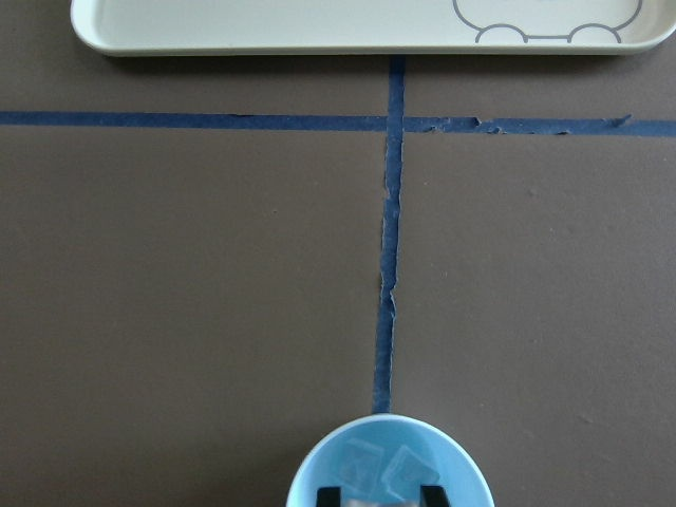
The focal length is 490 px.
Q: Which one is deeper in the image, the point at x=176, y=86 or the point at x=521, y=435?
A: Of the point at x=521, y=435 and the point at x=176, y=86, the more remote from the camera is the point at x=176, y=86.
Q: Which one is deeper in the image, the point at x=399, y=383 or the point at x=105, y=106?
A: Of the point at x=105, y=106 and the point at x=399, y=383, the more remote from the camera is the point at x=105, y=106.
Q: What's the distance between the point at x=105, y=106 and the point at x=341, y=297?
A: The segment joining the point at x=105, y=106 and the point at x=341, y=297 has a length of 20.0 cm.
